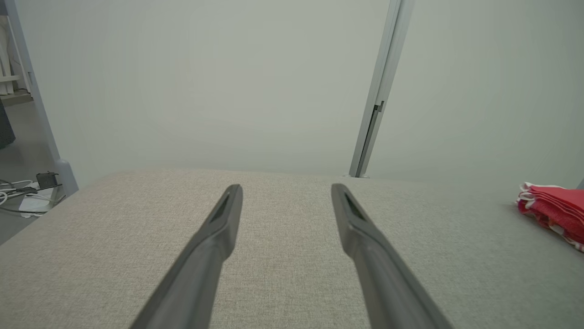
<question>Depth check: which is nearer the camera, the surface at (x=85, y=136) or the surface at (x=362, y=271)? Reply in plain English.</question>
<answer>The closer one is the surface at (x=362, y=271).</answer>
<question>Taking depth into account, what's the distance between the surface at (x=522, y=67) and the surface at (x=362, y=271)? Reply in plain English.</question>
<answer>Roughly 1023 millimeters.</answer>
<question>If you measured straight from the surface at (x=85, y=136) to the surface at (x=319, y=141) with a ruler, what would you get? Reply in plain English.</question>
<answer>It's about 717 millimeters.</answer>
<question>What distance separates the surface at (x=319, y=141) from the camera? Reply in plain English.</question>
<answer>The camera is 742 millimeters from the surface at (x=319, y=141).</answer>
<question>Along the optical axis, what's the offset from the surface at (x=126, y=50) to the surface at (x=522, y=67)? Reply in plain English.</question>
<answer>121 millimeters farther.</answer>
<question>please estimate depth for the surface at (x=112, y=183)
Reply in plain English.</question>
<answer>The surface at (x=112, y=183) sits about 394 millimeters away.</answer>
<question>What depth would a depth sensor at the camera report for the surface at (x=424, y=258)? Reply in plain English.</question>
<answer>Looks like 275 millimeters.</answer>
